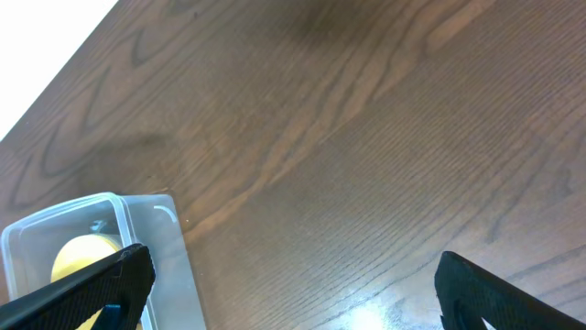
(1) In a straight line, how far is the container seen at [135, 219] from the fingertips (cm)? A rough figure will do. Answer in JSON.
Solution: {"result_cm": 27}
